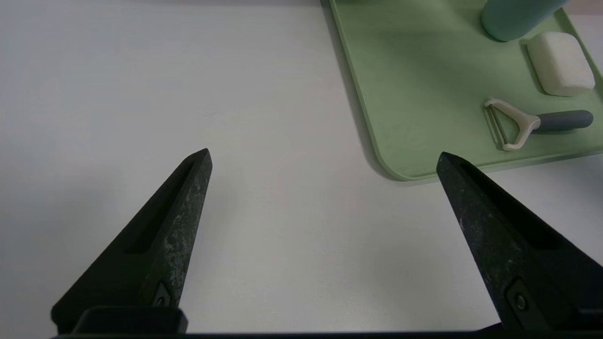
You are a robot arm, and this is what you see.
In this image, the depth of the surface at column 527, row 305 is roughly 7.8 centimeters.
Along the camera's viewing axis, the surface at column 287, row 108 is 29.7 centimeters out.
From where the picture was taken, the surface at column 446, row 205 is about 30.3 centimeters away.
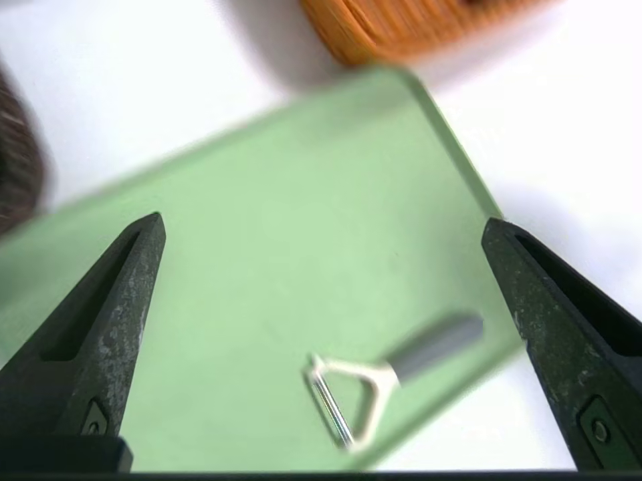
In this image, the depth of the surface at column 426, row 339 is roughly 33.6 centimeters.
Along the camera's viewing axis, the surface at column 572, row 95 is 45.5 centimeters out.
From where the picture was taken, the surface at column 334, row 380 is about 32.3 centimeters away.
